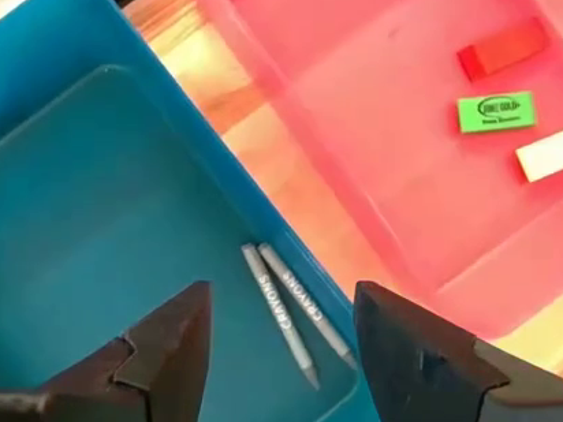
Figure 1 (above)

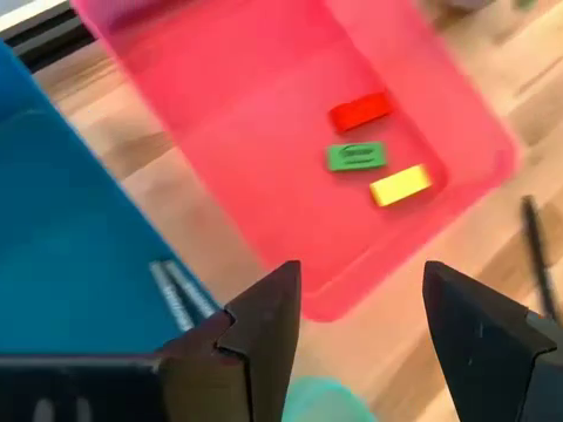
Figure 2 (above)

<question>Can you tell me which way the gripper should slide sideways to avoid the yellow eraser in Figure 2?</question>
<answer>Left.</answer>
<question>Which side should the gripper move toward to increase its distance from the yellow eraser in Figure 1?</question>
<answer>Left.</answer>
